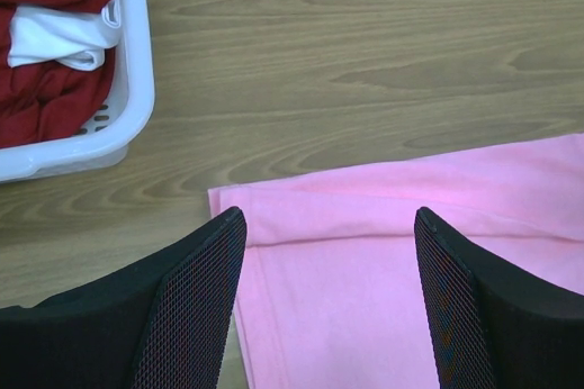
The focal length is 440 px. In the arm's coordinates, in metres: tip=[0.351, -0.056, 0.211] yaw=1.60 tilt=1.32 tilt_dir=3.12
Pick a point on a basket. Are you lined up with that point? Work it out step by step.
Basket: pixel (99, 145)
Going straight down, the gripper lands at: (288, 298)
Gap right in the picture ≈ -0.110 m
Gap up in the picture ≈ 0.061 m
Picture right, in the arm's axes = (cos(yaw), sin(yaw)) = (cos(1.60), sin(1.60)) = (-0.029, 1.000)
Picture up, in the arm's axes = (-sin(yaw), cos(yaw)) = (-1.000, -0.029)
Move = gap right × picture right + gap up × picture up = -0.110 × (-0.029, 1.000) + 0.061 × (-1.000, -0.029) = (-0.058, -0.112) m
Goal = tip + move = (0.351, -0.056) + (-0.058, -0.112) = (0.293, -0.168) m
Distance to move = √((-0.058)² + (-0.112)²) = 0.126 m
Lined up (within 0.02 m)? 0.126 ≥ 0.02, so no
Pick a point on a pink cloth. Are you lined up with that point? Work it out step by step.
Pink cloth: pixel (576, 207)
Going straight down, the gripper lands at: (288, 298)
Gap right in the picture ≈ 0.252 m
Gap up in the picture ≈ 0.083 m
Picture right, in the arm's axes = (cos(yaw), sin(yaw)) = (cos(1.60), sin(1.60)) = (-0.029, 1.000)
Picture up, in the arm's axes = (-sin(yaw), cos(yaw)) = (-1.000, -0.029)
Move = gap right × picture right + gap up × picture up = 0.252 × (-0.029, 1.000) + 0.083 × (-1.000, -0.029) = (-0.090, 0.250) m
Goal = tip + move = (0.351, -0.056) + (-0.090, 0.250) = (0.261, 0.194) m
Distance to move = √((-0.090)² + 0.250²) = 0.266 m
Lined up (within 0.02 m)? 0.266 ≥ 0.02, so no
